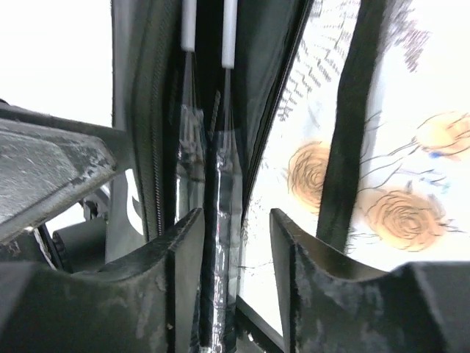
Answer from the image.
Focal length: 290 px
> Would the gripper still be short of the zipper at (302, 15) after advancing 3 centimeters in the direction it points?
Yes
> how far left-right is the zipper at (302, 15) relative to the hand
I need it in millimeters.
32 millimeters right
